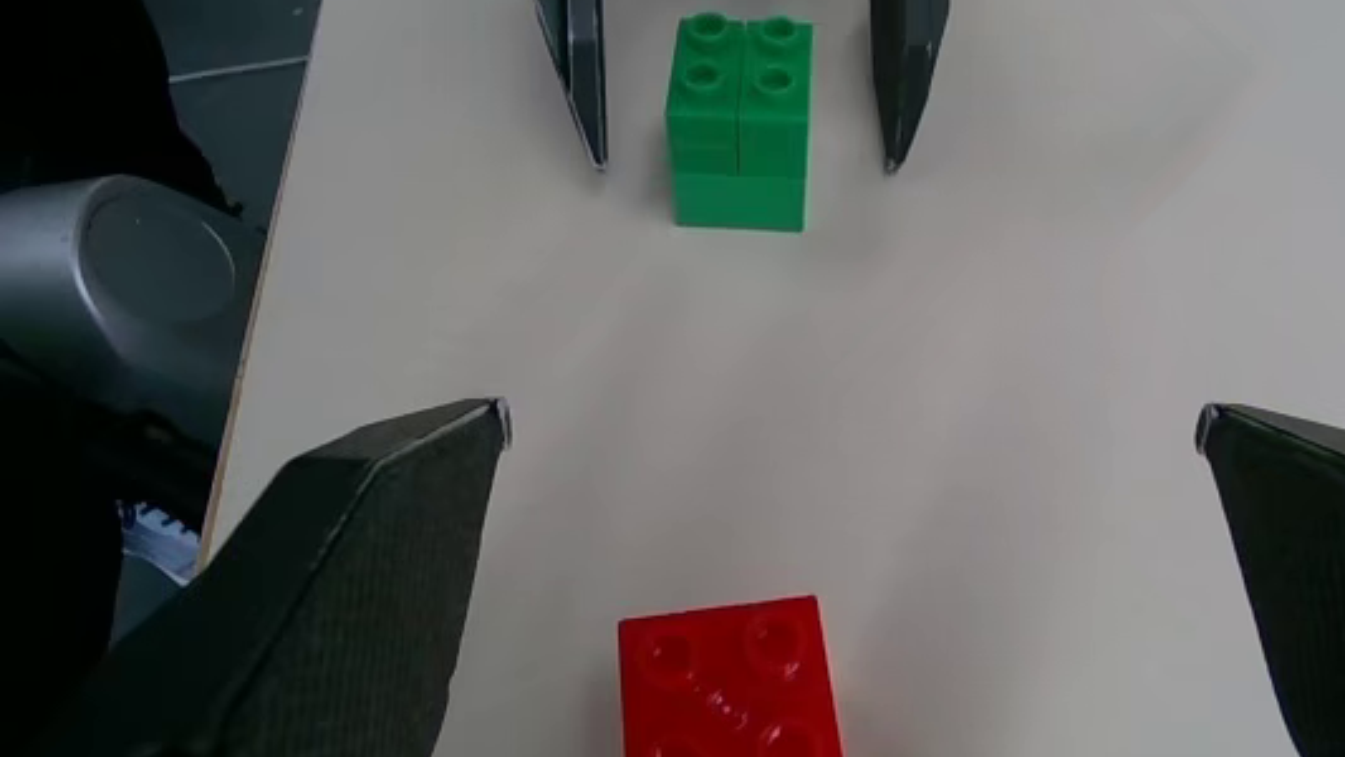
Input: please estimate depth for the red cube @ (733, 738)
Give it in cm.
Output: That's 13.8 cm.
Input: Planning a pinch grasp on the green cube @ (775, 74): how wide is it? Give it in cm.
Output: I'd estimate 1.4 cm.
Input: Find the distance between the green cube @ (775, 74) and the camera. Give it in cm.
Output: I'd estimate 20.2 cm.
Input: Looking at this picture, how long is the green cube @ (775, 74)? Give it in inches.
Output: Looks like 1.3 in.
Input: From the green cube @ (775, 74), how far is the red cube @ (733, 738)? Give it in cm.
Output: roughly 12.8 cm
